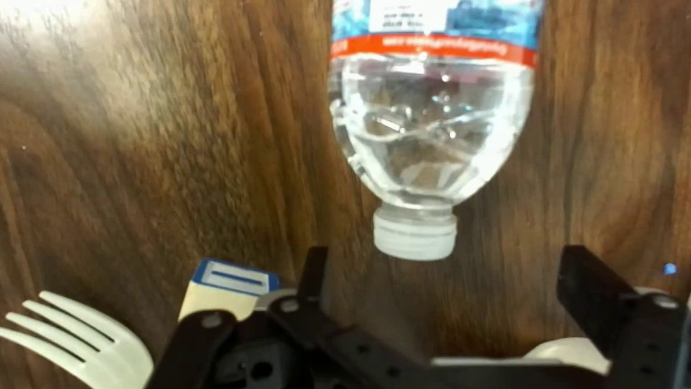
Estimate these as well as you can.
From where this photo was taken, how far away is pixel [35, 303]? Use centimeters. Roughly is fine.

15 centimeters

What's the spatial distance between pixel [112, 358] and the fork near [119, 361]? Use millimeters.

3 millimeters

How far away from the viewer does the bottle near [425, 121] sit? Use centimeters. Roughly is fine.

12 centimeters

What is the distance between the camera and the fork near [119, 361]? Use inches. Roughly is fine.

7 inches

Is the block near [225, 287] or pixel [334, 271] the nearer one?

the block near [225, 287]

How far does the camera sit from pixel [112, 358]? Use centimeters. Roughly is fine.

17 centimeters

